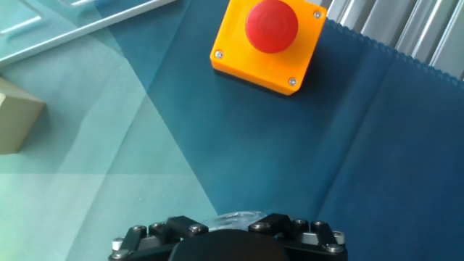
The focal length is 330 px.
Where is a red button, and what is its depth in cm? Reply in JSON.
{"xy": [271, 27], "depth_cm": 24.2}
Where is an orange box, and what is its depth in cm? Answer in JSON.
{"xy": [274, 71], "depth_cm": 26.4}
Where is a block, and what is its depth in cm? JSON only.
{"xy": [22, 107], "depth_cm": 29.3}
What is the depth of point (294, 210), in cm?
32.6
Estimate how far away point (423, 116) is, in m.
0.328
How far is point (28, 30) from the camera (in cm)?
32.3
